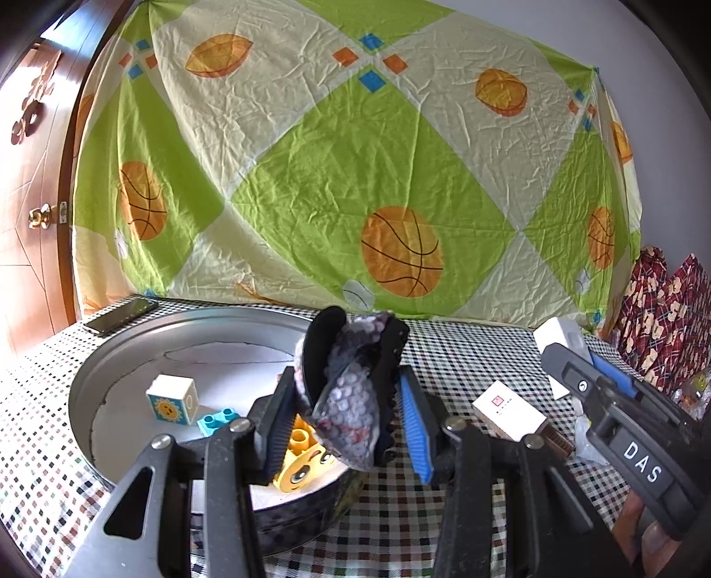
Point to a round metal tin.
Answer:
(88, 377)

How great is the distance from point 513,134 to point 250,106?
1.607 feet

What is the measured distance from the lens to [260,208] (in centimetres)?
42.4

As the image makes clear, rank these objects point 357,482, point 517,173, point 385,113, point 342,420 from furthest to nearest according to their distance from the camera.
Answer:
point 517,173
point 385,113
point 357,482
point 342,420

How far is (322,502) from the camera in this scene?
0.111 meters

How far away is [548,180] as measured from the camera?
0.410 meters

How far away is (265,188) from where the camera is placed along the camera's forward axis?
407 millimetres

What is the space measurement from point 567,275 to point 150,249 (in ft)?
2.912

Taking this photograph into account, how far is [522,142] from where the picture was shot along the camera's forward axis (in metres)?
0.386

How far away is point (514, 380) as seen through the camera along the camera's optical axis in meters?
0.324

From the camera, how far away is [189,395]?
0.659ft

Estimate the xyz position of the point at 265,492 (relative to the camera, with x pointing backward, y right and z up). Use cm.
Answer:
(-14.8, -5.7, -13.0)

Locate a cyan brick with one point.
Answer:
(220, 419)

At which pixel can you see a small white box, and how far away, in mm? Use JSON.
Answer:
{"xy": [508, 411], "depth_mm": 220}

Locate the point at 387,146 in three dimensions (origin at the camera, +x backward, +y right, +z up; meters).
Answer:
(-0.391, 0.066, 0.259)

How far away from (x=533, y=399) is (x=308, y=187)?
0.459 meters

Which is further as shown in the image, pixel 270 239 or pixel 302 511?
pixel 270 239

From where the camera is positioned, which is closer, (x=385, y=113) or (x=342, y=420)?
(x=342, y=420)

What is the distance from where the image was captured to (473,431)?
0.071 metres

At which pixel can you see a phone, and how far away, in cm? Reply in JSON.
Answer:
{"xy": [121, 316], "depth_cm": 35.5}

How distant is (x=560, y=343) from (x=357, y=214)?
36.8 cm
